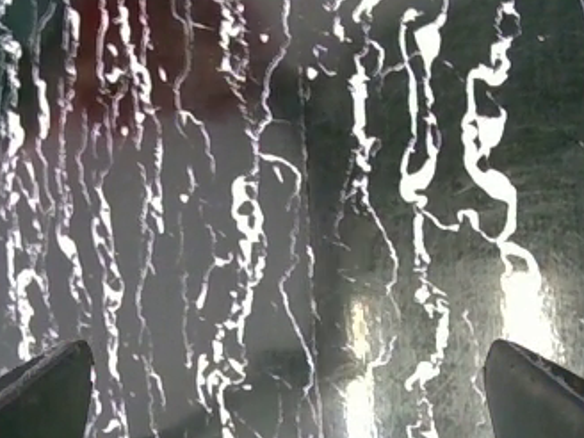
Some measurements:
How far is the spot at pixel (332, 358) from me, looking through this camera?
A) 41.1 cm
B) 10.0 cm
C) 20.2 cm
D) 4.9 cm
A)
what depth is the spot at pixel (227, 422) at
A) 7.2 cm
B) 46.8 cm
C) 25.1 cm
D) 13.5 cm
B)
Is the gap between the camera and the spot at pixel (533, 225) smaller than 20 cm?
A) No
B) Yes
A)
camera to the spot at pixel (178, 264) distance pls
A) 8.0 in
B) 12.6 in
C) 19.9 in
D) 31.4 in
C)
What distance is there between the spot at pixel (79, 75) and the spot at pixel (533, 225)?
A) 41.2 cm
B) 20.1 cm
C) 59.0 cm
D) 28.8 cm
A)
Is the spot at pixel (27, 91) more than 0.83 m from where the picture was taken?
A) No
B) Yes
A)
